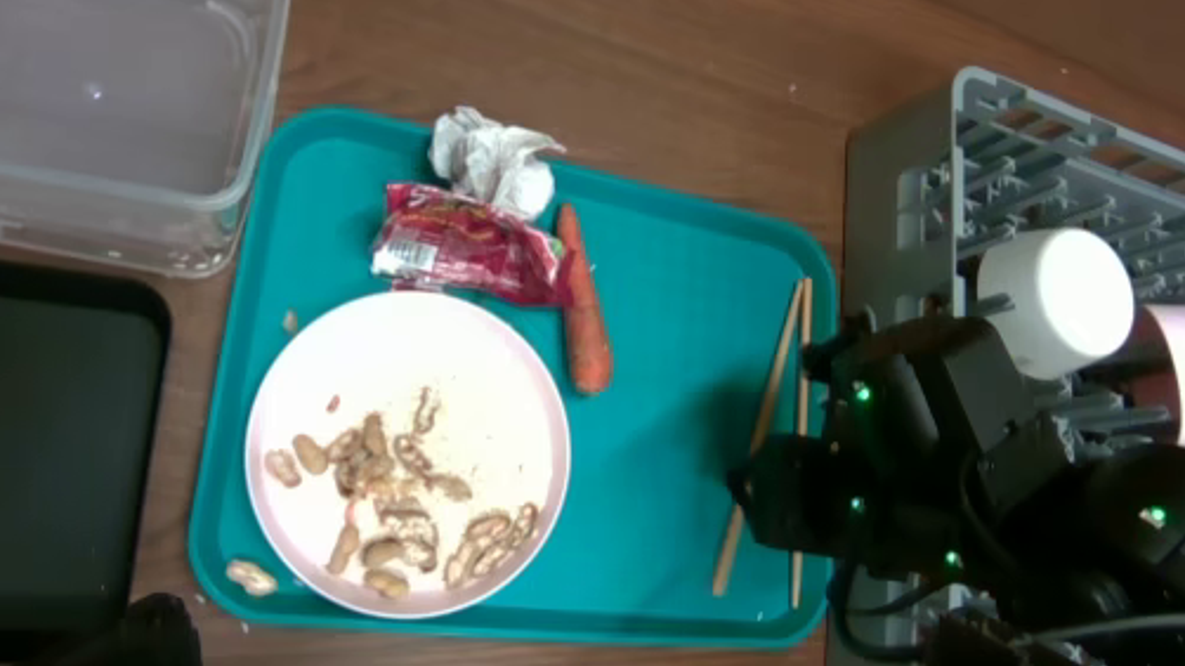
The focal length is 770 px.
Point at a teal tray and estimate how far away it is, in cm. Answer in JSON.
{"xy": [699, 260], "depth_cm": 55.7}
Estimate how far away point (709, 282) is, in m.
0.557
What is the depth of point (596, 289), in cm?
52.3
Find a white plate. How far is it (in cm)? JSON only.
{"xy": [397, 343], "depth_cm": 45.7}
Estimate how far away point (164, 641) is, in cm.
8.8
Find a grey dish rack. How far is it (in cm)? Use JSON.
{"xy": [990, 164], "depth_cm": 63.8}
